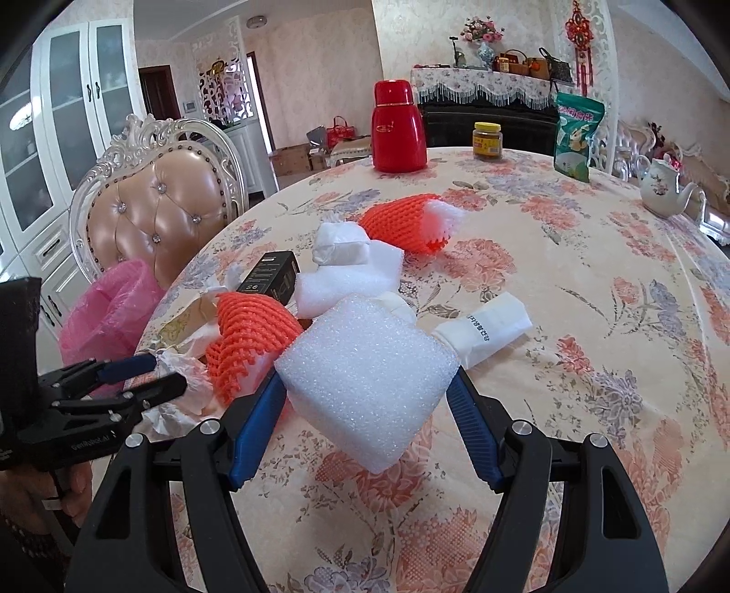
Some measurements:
(1) Distance between the surface at (320, 123) and the surface at (533, 120) please
Options: 9 ft | 5 ft | 7 ft
Solution: 9 ft
(2) Please determine how far apart the surface at (169, 330) and the surface at (275, 186) are.
Options: 20 ft | 12 ft
Solution: 12 ft
(3) How do the surface at (320, 123) and the surface at (169, 330) compare, which is closer to the camera?
Options: the surface at (169, 330) | the surface at (320, 123)
Solution: the surface at (169, 330)
(4) Please report the distance between the lens and the surface at (533, 120).
Options: 4 ft | 8 ft | 6 ft
Solution: 6 ft
